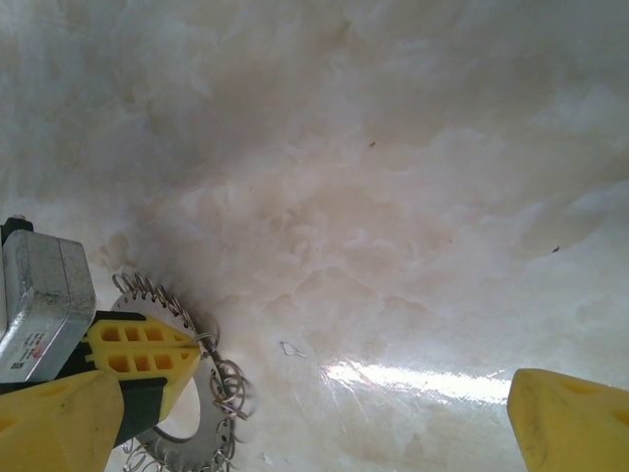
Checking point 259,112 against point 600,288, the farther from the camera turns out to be point 259,112.
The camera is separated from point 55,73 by 29.7 centimetres.
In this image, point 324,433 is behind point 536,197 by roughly 6.9 centimetres.
